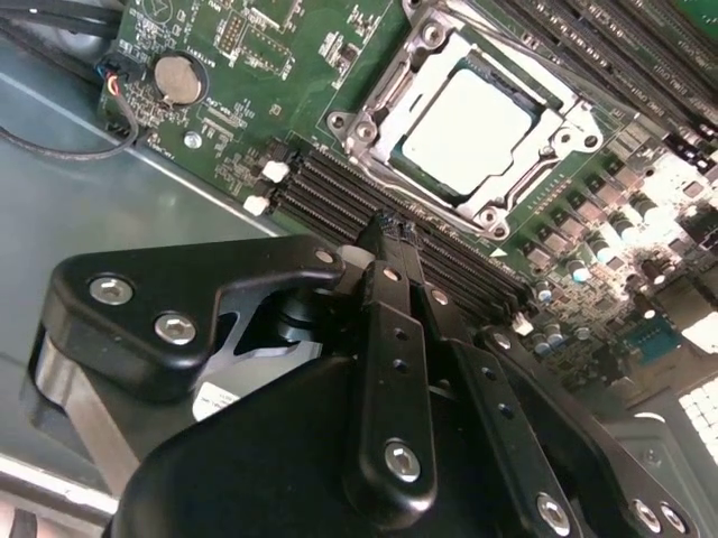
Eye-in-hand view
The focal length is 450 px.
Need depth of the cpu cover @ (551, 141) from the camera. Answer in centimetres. 19cm
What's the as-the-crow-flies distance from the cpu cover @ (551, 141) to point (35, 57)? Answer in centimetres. 24cm
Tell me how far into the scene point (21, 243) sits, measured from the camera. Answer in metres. 0.15m
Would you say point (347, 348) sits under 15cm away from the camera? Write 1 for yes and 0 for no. 1
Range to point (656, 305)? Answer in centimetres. 23cm
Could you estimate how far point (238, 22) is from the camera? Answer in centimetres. 18cm
